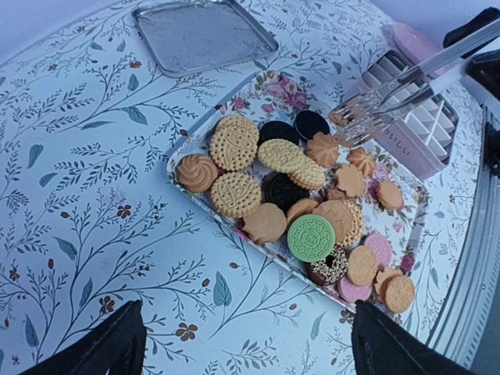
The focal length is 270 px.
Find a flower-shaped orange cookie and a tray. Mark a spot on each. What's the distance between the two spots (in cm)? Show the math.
Flower-shaped orange cookie: at (323, 146), depth ≈ 29.6 cm
Tray: at (271, 97), depth ≈ 33.3 cm
Difference in the image plane ≈ 9.0 cm
Depth difference = 33.3 - 29.6 = 3.7 cm
Straight-line distance = sqrt(difference in the image plane^2 + depth difference^2) = sqrt(9.0^2 + 3.7^2) = 9.7 cm
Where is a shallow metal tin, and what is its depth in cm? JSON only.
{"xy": [191, 37], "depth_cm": 35.2}
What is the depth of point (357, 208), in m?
0.258
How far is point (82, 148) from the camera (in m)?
0.250
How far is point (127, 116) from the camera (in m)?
0.278
